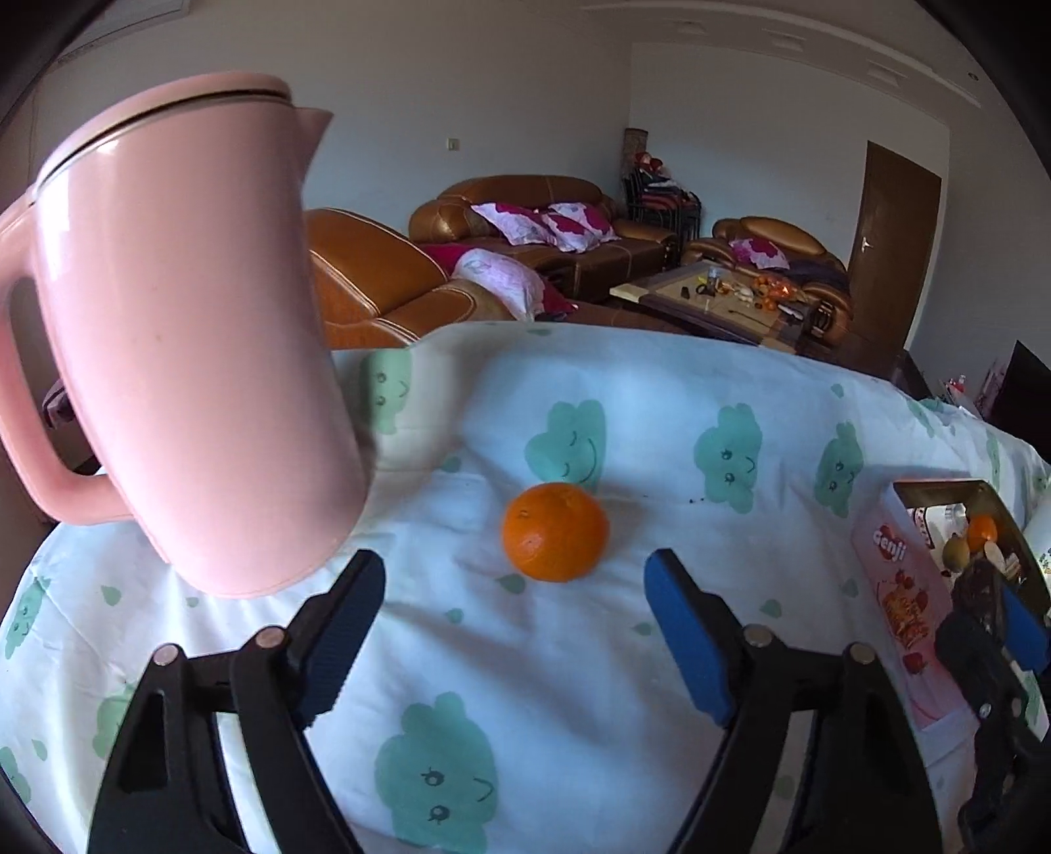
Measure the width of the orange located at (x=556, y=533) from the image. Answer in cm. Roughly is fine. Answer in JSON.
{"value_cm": 5}
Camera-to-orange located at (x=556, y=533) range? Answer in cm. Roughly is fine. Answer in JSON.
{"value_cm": 16}
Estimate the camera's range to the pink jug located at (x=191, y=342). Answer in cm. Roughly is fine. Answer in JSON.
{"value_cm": 10}
